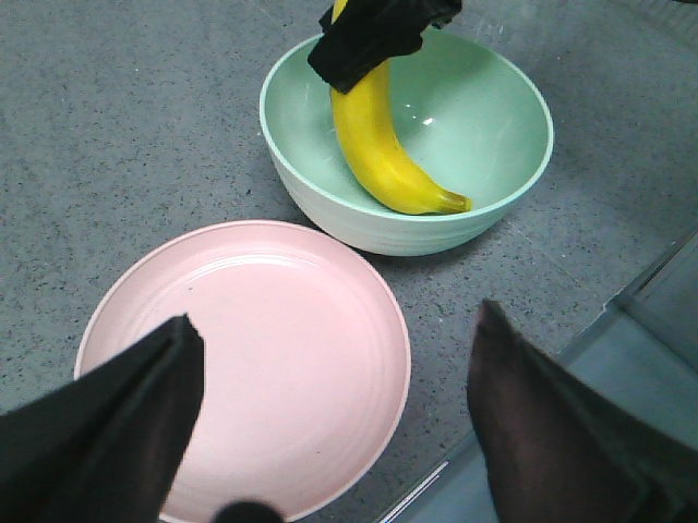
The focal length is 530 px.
Q1. What is the depth separation between the point at 603,430 and the bowl at pixel 307,163, the farther of the two?
A1. 34.4 cm.

Q2. How far away does the plate at pixel 274,328 sit from the point where this was shot?
A2. 35.6 cm.

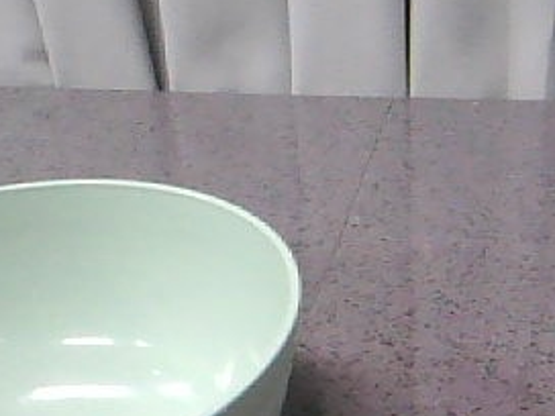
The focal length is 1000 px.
Q3. What is the depth separation between the point at 478,268 and the point at 398,43, the farther of the two?
A3. 21.6 cm.

Q4. How far away does the point at 286,204 sit from the point where this was shot?
A4. 61.1 cm.

